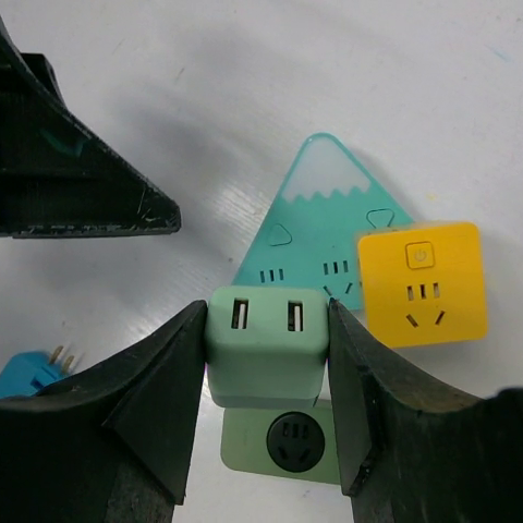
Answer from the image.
1. If the teal adapter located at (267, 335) were nudged slightly to the right in the image, would the gap between it and the yellow cube socket block located at (422, 272) in the photo shrink?
a: no
b: yes
b
2. If you removed whichever of the yellow cube socket block located at (422, 272) or the teal adapter is further left in the image, which would remain?
a: the yellow cube socket block
b: the teal adapter
a
3. Treating the image as a 2D array with row 0 at the bottom, is the teal plastic power strip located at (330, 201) in a higher-numbered row than the teal adapter?
a: no
b: yes
b
4. If the teal adapter were picked up and set down right beside the teal plastic power strip, would it have moved mostly away from the camera or toward the camera?
a: toward the camera
b: away from the camera
b
